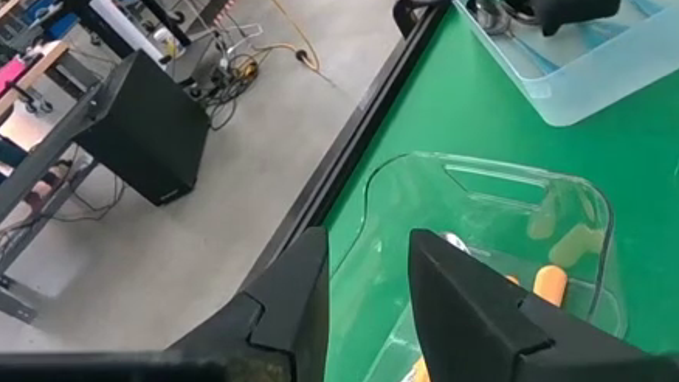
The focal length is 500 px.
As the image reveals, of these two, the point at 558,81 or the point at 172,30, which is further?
the point at 172,30

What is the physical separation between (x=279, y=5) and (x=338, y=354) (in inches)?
143.33

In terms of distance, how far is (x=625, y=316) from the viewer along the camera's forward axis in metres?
0.325

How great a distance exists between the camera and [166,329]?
2113 mm

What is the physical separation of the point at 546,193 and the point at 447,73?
0.974 ft

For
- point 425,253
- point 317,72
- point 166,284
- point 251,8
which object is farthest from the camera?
point 251,8

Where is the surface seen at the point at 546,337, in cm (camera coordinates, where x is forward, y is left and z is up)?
(6.3, -2.5, -1.8)

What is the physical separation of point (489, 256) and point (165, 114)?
2.657m

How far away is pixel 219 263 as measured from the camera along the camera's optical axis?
2190 millimetres

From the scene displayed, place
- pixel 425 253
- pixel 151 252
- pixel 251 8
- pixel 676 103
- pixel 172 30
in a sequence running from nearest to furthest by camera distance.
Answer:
pixel 425 253, pixel 676 103, pixel 151 252, pixel 172 30, pixel 251 8

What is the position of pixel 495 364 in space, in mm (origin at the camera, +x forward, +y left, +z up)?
(67, -20, -22)

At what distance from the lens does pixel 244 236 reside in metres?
2.218

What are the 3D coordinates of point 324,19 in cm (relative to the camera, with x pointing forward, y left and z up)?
(319.2, 9.8, 110.9)

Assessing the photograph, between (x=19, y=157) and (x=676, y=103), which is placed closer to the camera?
(x=676, y=103)

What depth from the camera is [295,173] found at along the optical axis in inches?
90.62

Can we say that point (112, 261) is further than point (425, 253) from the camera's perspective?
Yes

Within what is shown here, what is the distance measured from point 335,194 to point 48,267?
10.485ft

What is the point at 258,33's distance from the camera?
3.589 meters

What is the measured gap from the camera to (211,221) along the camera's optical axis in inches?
96.75

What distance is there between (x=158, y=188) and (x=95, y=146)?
0.403m

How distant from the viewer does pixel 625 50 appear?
391mm

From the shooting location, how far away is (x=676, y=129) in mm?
384

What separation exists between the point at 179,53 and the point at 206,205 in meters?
1.672
